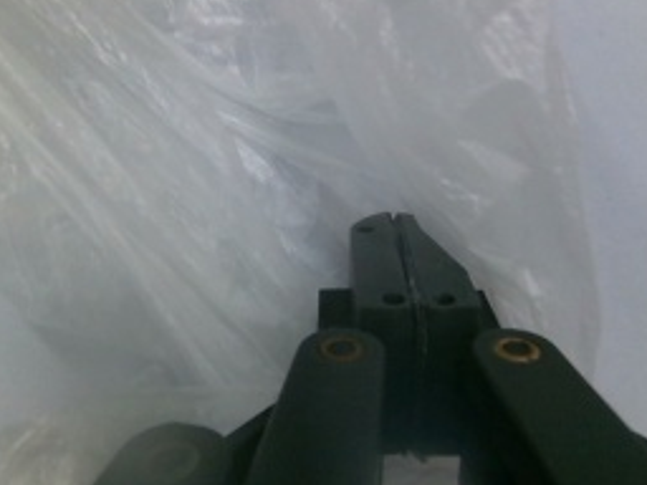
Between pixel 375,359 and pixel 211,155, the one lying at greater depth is pixel 211,155.
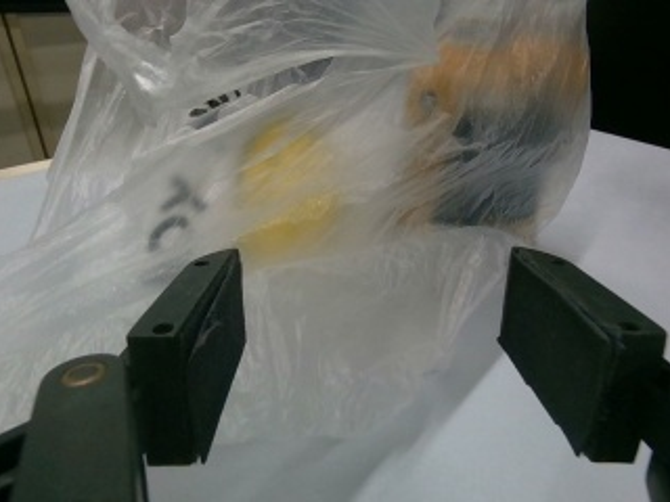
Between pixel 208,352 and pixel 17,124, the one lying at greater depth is pixel 17,124.
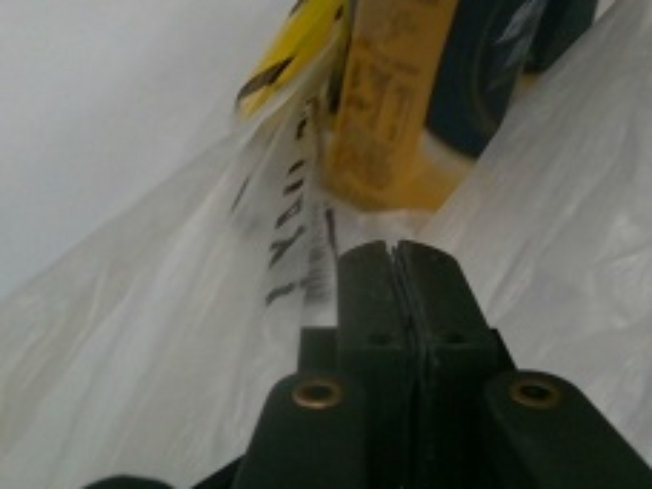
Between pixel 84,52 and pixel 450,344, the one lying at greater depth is pixel 84,52.
